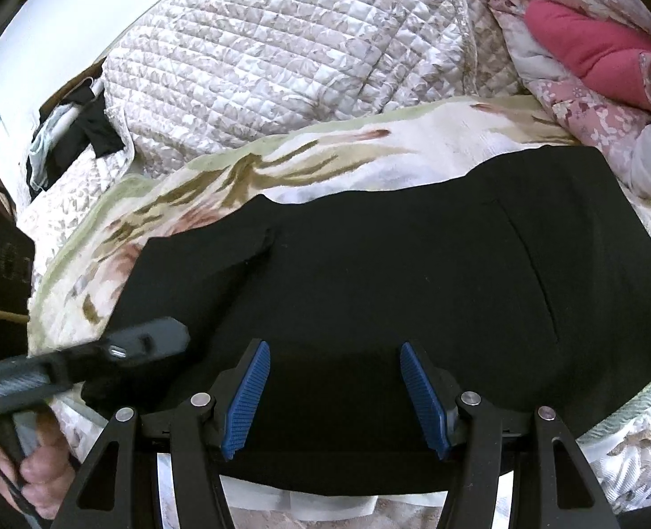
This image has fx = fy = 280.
Q1. What's the depth to the pants at (402, 280)? I need it in cm.
A1. About 14.2cm from the camera.

Q2. Does the camera see the quilt at (268, 66) at a greater distance than the blanket at (291, 164)?
A2. Yep

Q3. Camera distance of the point at (477, 201)? I need it in cm.
A3. Maybe 14.9cm.

